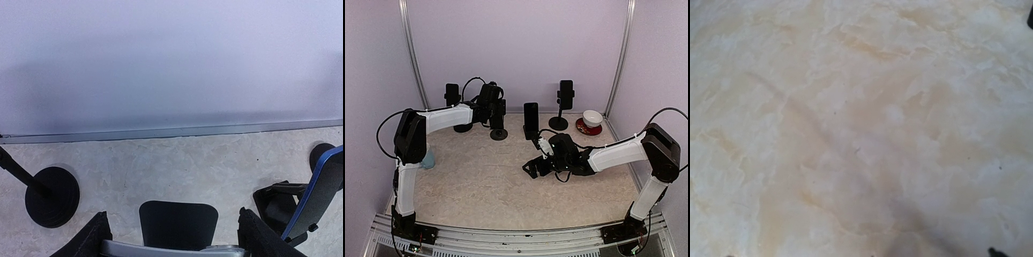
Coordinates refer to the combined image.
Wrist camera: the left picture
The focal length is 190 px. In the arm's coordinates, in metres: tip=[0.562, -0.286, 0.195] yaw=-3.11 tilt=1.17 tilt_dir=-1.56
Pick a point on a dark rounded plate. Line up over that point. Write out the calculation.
Dark rounded plate: pixel (178, 224)
Where the gripper would land: (172, 238)
Error right in the picture ≈ 0.005 m
Error up in the picture ≈ 0.011 m
Picture right, in the arm's axes = (cos(yaw), sin(yaw)) = (cos(-3.11), sin(-3.11)) = (-1.000, -0.032)
Picture up, in the arm's axes = (-sin(yaw), cos(yaw)) = (0.032, -1.000)
Move = error right × picture right + error up × picture up = 0.005 × (-1.000, -0.032) + 0.011 × (0.032, -1.000) = (-0.005, -0.011) m
Target = tip + move = (0.562, -0.286) + (-0.005, -0.011) = (0.557, -0.297) m
Distance to move = √((-0.005)² + (-0.011)²) = 0.012 m
Lined up before moving (within 0.02 m)? 0.012 < 0.02, so yes
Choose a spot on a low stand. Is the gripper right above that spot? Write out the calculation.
Low stand: pixel (316, 195)
Where the gripper would land: (172, 238)
Error right in the picture ≈ 0.155 m
Error up in the picture ≈ 0.019 m
Picture right, in the arm's axes = (cos(yaw), sin(yaw)) = (cos(-3.11), sin(-3.11)) = (-1.000, -0.032)
Picture up, in the arm's axes = (-sin(yaw), cos(yaw)) = (0.032, -1.000)
Move = error right × picture right + error up × picture up = 0.155 × (-1.000, -0.032) + 0.019 × (0.032, -1.000) = (-0.154, -0.024) m
Target = tip + move = (0.562, -0.286) + (-0.154, -0.024) = (0.408, -0.310) m
Distance to move = √((-0.154)² + (-0.024)²) = 0.156 m
Lined up (within 0.02 m)? 0.156 ≥ 0.02, so no
